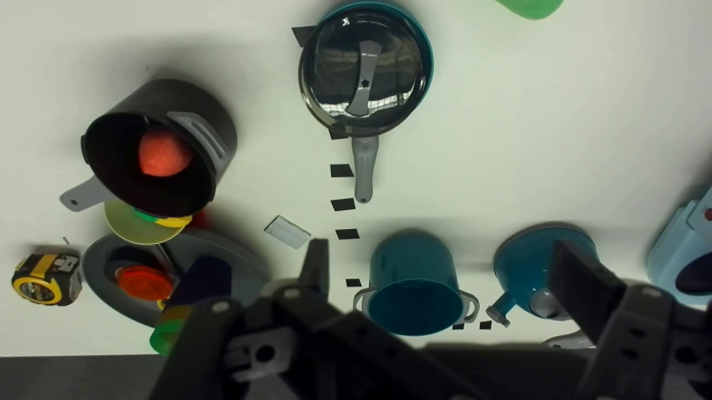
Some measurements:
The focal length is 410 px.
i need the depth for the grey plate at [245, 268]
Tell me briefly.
0.546 m.
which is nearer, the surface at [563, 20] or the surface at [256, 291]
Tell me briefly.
The surface at [563, 20] is closer.
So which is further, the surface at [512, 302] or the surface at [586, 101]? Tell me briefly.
It's the surface at [512, 302].
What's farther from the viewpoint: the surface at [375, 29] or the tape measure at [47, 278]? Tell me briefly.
That's the tape measure at [47, 278].
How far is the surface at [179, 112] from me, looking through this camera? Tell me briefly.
The depth is 0.334 m.
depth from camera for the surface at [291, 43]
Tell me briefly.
About 0.371 m.
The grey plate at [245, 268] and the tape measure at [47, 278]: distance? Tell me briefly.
Straight line: 0.251 m.
